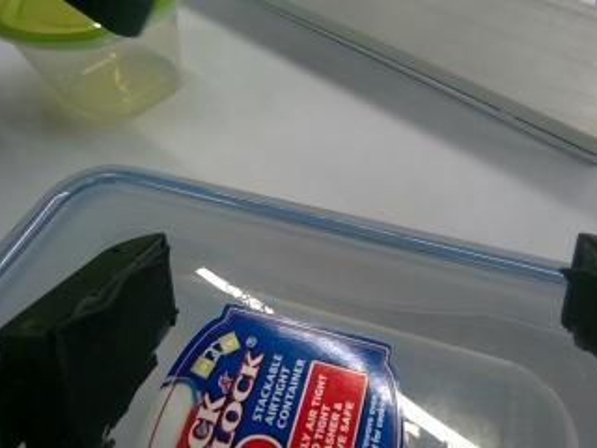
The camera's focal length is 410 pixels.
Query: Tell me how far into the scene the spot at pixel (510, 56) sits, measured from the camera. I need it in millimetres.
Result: 258 millimetres
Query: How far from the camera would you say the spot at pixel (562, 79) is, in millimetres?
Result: 241 millimetres
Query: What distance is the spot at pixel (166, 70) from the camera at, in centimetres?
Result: 27.0 centimetres
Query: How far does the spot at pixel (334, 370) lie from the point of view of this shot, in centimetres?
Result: 9.2 centimetres
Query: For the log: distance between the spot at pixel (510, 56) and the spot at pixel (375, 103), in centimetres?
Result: 9.6 centimetres
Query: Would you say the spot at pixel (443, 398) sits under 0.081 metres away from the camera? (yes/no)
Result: no
